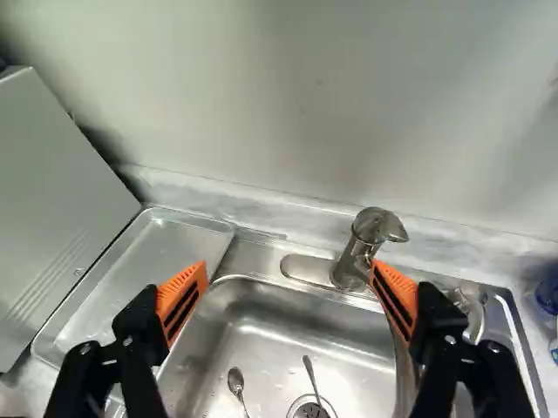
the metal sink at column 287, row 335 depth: 0.521 m
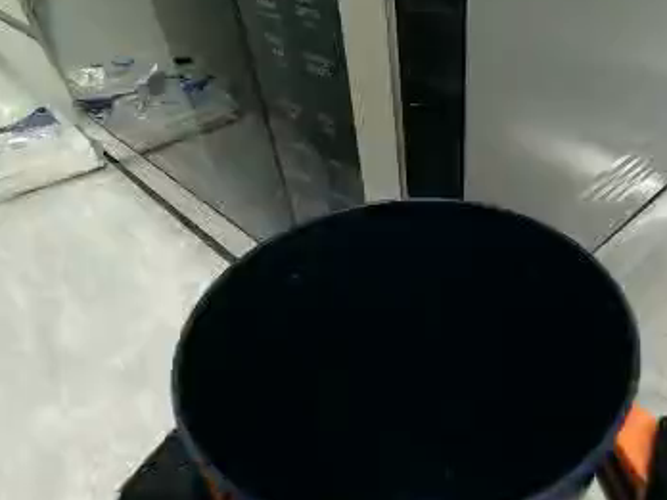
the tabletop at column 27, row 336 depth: 0.374 m
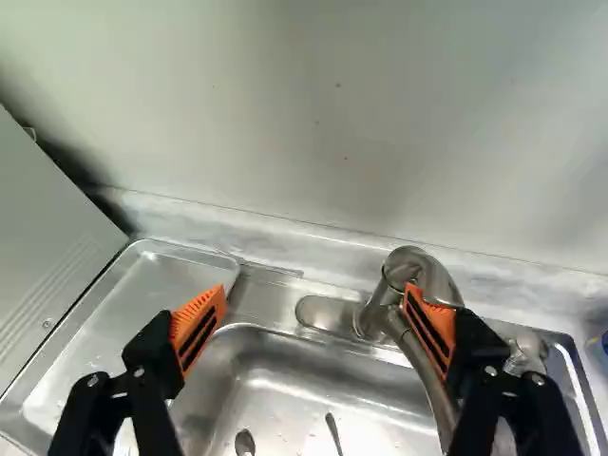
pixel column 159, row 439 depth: 0.080 m
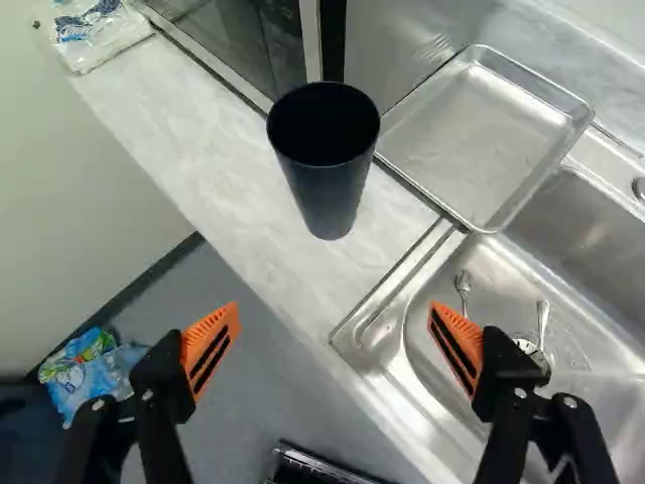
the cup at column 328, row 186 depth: 0.199 m
